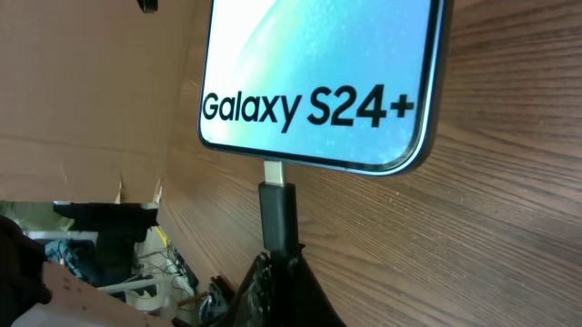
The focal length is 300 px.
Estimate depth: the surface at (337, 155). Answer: 6.6 cm
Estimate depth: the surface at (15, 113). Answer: 63.0 cm
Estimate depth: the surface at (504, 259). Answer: 24.7 cm
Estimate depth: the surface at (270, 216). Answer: 9.0 cm
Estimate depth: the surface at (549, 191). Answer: 22.9 cm
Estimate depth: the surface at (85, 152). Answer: 73.5 cm
